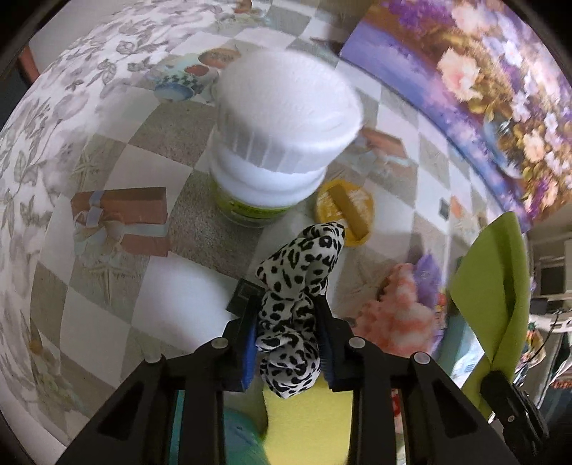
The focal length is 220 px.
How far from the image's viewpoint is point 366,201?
0.161 metres

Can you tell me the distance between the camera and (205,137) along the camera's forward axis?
0.149 m

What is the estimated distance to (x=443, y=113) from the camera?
0.215 m

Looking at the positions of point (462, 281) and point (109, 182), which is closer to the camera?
point (462, 281)

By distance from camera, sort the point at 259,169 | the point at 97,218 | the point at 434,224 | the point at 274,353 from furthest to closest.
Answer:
the point at 434,224
the point at 97,218
the point at 274,353
the point at 259,169

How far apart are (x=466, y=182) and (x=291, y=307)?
333mm

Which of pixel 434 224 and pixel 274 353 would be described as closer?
pixel 274 353

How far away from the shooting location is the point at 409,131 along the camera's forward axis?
0.706 feet

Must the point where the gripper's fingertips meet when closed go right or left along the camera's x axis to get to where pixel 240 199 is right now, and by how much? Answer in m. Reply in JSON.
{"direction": "left", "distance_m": 0.019}

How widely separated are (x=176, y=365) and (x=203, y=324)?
2.74 inches

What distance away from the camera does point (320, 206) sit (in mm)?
151

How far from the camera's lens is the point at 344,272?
165 millimetres

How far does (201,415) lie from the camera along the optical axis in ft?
0.145

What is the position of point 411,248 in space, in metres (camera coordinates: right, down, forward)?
(0.123, 0.003, 0.188)

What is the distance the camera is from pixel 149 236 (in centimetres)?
13.0

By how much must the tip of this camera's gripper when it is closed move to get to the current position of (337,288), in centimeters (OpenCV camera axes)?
(4.0, -0.2, 3.2)

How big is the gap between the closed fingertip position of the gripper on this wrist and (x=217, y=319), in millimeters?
48

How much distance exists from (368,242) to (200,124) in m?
0.170

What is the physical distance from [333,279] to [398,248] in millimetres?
76

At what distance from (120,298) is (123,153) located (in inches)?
4.40

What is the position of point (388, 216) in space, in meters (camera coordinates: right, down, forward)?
(0.095, -0.027, 0.185)

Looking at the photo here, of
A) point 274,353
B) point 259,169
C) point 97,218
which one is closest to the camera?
point 259,169

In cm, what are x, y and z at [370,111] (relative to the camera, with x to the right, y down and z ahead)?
(9.6, -15.1, 20.0)

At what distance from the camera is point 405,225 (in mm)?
190

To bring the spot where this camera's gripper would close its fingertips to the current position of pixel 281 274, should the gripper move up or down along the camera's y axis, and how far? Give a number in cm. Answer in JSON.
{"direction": "up", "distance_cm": 2.1}

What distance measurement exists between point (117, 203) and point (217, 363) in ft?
0.445

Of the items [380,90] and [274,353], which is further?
[380,90]
